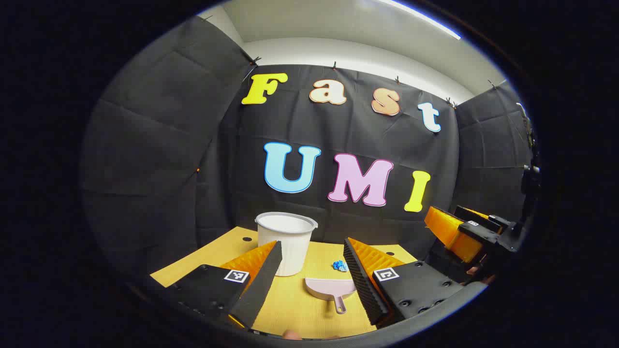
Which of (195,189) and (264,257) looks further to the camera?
(195,189)

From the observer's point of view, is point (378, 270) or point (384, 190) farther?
point (384, 190)

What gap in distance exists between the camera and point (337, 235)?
0.834 meters

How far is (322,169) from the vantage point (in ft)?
2.836

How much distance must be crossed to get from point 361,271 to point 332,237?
2.736ft

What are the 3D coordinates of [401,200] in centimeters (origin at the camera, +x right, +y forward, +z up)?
(56.1, 81.0, -16.0)

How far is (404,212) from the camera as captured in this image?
803 mm

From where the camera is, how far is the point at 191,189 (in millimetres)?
694

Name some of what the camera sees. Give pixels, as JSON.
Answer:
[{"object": "white garbage bin", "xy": [286, 241]}]

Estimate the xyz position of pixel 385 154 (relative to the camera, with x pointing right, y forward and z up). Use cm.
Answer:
(45.8, 83.7, 15.1)

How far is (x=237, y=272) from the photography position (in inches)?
2.63

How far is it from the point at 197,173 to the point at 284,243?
68.5 centimetres

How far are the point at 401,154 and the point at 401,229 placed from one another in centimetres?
53.8

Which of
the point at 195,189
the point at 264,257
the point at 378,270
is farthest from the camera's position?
the point at 195,189

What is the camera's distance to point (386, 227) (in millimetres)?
805

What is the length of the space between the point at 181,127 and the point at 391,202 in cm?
124.4

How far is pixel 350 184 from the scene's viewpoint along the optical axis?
2.756 feet

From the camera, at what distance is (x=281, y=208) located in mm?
865
